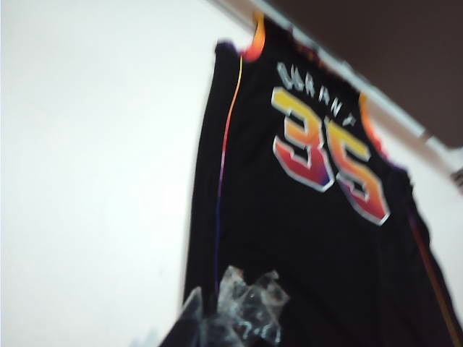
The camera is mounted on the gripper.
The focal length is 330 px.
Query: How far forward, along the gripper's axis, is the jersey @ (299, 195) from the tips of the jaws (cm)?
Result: 25 cm
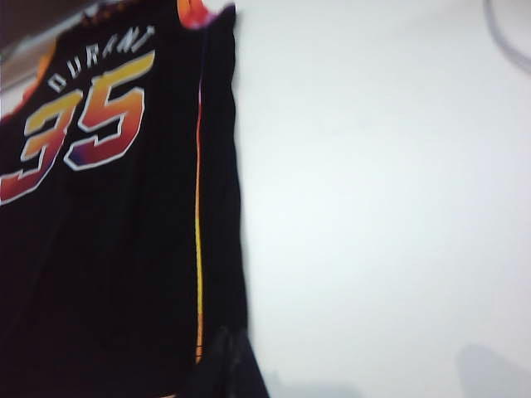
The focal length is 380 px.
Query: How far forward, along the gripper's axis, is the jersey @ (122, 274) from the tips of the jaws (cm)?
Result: 16 cm
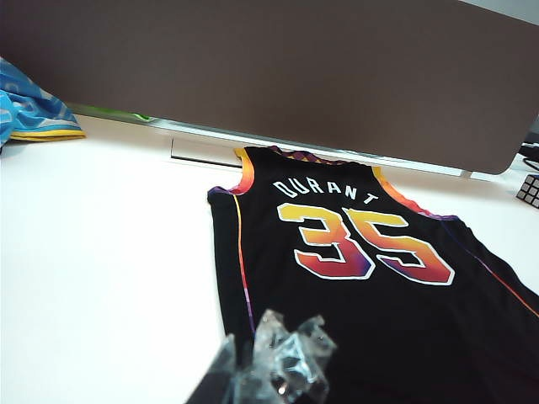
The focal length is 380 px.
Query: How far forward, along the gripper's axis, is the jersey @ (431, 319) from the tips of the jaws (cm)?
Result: 24 cm
